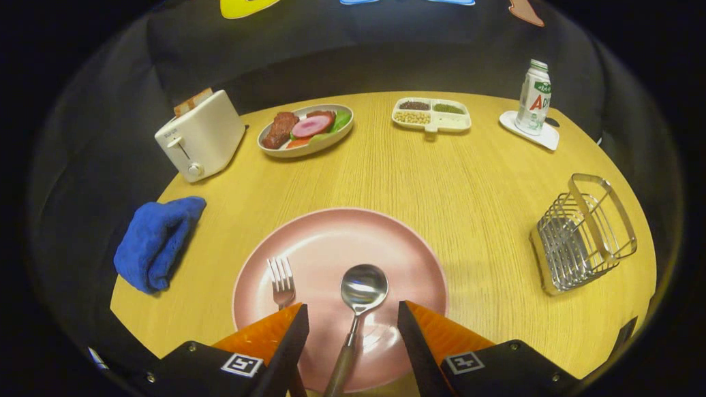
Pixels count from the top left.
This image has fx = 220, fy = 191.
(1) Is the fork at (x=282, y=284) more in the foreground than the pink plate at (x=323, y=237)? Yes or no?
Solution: Yes.
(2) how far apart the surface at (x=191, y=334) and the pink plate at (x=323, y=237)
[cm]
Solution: About 23.0 centimeters.
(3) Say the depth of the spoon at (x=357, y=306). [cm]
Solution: About 17.5 centimeters.
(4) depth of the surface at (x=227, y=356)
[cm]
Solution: About 5.7 centimeters.
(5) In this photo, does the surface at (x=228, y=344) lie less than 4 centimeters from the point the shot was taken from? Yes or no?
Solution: No.
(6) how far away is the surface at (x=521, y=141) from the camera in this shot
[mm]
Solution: About 337 millimeters.
